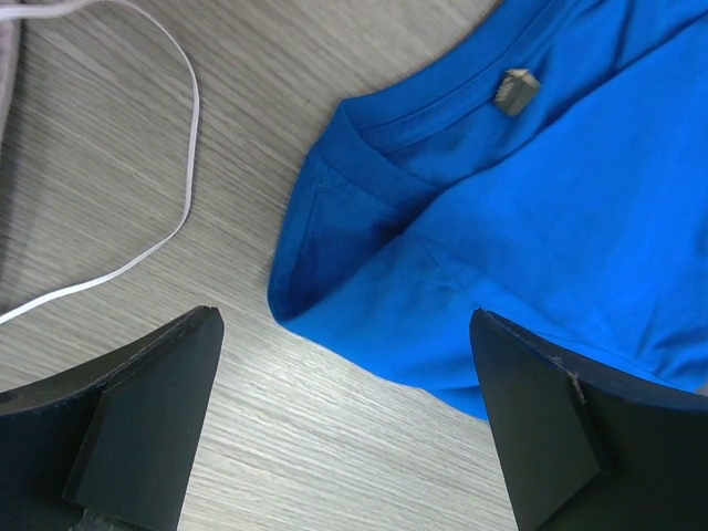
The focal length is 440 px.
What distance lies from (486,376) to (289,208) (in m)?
0.102

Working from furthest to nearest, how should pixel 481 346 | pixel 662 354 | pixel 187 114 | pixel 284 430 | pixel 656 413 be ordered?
1. pixel 662 354
2. pixel 284 430
3. pixel 187 114
4. pixel 481 346
5. pixel 656 413

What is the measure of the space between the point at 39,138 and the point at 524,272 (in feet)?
0.687

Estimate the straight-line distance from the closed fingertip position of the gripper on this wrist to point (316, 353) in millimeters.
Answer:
66

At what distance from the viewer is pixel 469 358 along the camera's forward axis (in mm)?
207

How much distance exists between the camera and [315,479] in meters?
0.232

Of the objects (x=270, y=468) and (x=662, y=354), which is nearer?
(x=270, y=468)

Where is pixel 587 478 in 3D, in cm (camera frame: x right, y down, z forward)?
(4.2, 3.8, 7.8)

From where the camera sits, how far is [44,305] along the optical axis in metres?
0.174

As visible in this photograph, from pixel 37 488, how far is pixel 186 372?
5.4cm

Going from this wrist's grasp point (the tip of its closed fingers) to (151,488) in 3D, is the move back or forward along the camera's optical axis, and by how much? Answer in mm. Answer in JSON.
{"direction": "back", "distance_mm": 51}

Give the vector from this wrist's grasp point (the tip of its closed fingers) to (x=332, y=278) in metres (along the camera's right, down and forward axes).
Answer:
(-0.006, -0.014, 0.037)

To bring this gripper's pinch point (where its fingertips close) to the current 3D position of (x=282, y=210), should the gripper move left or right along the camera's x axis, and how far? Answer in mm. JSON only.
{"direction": "left", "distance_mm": 27}

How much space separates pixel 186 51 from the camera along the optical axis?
0.159m

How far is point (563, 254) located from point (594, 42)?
95 mm

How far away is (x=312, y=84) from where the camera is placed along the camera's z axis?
0.564 feet

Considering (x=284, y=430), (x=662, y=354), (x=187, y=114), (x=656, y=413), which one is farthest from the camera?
(x=662, y=354)

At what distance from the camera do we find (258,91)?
16.8 centimetres

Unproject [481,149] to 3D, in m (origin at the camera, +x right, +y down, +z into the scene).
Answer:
(0.055, -0.051, 0.187)

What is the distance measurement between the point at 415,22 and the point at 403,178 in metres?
0.062

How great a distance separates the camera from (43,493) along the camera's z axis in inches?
2.56

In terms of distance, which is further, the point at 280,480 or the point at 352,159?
the point at 280,480

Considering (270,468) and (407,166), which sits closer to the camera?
(407,166)

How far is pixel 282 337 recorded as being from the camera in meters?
0.202

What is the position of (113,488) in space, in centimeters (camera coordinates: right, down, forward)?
(-4.6, 4.2, 8.2)

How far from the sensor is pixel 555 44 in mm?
181

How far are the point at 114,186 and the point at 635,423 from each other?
178 mm
